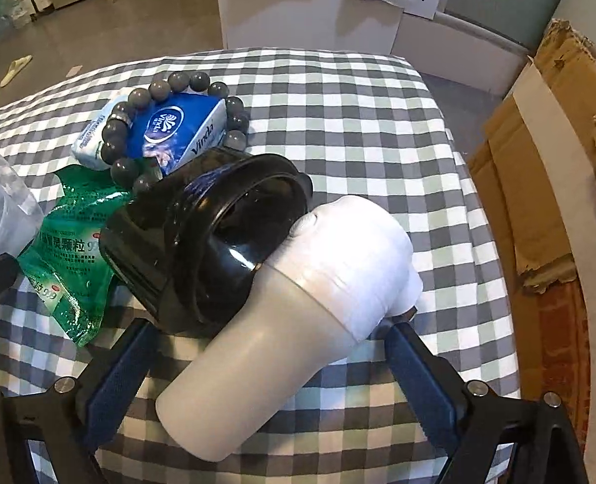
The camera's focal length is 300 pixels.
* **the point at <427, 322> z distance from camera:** 12.0 cm
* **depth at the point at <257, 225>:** 9.8 cm
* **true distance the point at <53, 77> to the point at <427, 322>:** 165.8 cm
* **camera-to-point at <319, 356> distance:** 8.6 cm
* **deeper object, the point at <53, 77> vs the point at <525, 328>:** the point at <53, 77>
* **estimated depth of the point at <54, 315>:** 9.4 cm
